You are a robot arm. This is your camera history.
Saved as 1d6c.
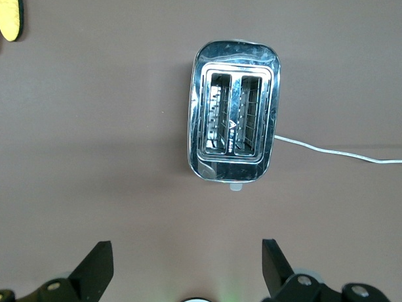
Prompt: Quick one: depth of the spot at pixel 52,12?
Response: approx. 22.6 inches

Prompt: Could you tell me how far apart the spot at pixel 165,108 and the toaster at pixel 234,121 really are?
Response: approx. 9.1 inches

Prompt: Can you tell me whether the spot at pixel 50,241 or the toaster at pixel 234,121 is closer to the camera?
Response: the toaster at pixel 234,121

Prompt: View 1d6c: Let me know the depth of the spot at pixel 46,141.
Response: approx. 24.7 inches

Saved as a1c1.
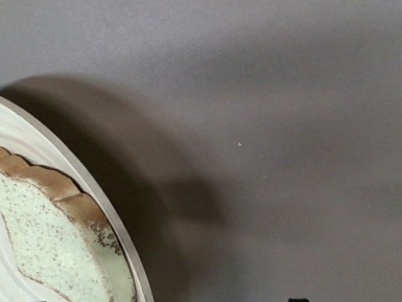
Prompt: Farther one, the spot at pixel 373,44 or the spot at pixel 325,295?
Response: the spot at pixel 325,295

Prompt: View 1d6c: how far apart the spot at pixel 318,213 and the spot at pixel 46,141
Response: approx. 28.5 inches

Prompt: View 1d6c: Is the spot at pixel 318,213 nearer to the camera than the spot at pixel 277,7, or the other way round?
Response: the spot at pixel 277,7

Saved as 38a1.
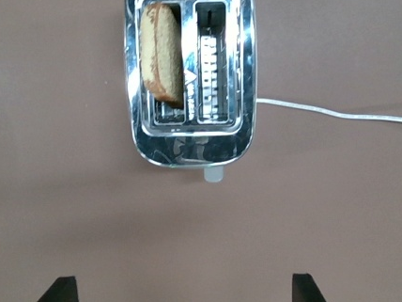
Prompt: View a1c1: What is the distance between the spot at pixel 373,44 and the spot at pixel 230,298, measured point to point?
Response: approx. 7.7 inches

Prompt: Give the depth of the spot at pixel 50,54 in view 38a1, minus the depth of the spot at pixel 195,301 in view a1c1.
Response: 11.5 inches

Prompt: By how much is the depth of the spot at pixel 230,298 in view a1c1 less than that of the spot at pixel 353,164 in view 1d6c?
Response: 13.9 inches

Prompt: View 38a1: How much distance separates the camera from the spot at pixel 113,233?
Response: approx. 25.5 inches

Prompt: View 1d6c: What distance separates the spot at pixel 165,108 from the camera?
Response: approx. 24.3 inches

